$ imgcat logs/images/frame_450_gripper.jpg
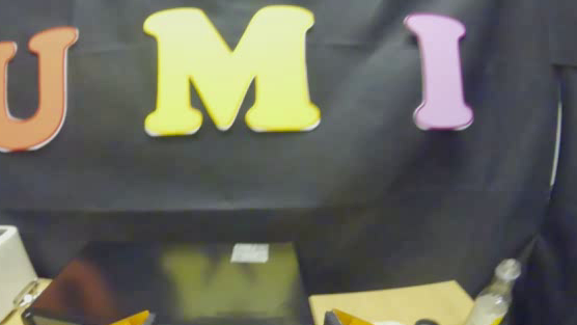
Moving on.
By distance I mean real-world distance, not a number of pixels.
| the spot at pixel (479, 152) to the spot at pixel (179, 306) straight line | 0.74 metres. |
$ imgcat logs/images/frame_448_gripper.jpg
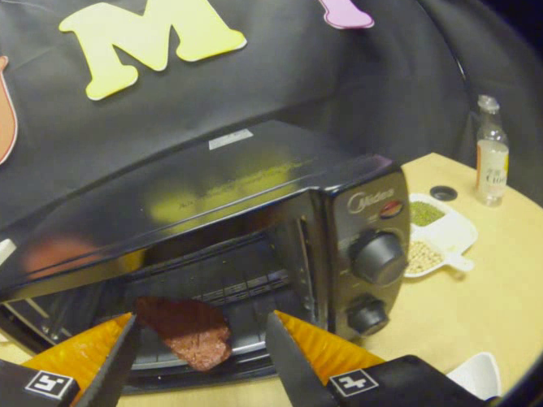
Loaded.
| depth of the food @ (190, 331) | 0.19 metres. |
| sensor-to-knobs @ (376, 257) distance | 0.12 metres. |
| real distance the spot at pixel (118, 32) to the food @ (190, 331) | 0.63 metres. |
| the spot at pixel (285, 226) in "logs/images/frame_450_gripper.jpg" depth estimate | 0.69 metres. |
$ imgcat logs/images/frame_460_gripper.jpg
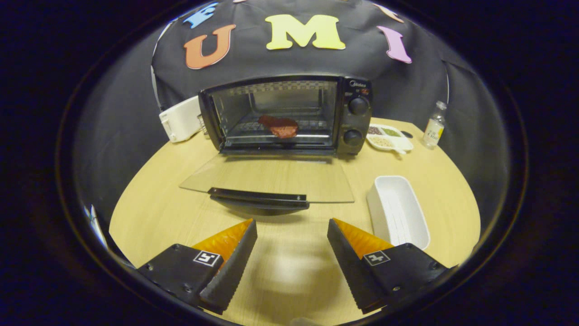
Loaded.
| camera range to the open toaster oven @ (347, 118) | 0.24 metres. |
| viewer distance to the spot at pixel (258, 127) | 0.36 metres. |
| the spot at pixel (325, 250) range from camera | 0.15 metres. |
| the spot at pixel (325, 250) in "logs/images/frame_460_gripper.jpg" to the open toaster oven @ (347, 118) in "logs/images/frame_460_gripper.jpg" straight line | 0.25 metres. |
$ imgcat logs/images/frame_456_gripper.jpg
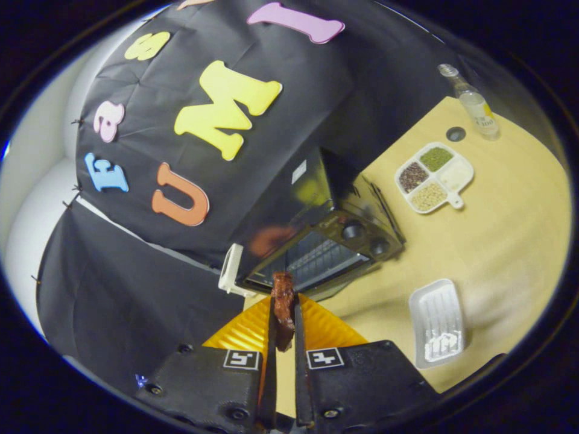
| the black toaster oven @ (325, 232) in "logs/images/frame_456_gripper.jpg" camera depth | 0.26 metres. |
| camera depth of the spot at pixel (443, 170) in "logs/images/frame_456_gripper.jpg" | 0.29 metres. |
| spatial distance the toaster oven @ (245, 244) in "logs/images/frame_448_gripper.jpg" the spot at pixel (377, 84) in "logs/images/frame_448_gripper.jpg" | 0.56 metres. |
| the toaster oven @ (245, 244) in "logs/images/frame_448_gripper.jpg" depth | 0.35 metres. |
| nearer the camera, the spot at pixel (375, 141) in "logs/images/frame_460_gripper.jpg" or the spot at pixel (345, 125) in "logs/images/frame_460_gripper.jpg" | The spot at pixel (345, 125) in "logs/images/frame_460_gripper.jpg". |
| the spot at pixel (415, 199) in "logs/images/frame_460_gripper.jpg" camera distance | 0.15 metres. |
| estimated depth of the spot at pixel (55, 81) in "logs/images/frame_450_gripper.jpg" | 0.58 metres. |
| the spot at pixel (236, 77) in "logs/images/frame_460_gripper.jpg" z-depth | 0.53 metres. |
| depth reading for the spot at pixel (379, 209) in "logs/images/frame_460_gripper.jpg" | 0.17 metres. |
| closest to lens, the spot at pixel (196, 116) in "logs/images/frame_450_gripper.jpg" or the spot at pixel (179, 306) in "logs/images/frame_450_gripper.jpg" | The spot at pixel (179, 306) in "logs/images/frame_450_gripper.jpg". |
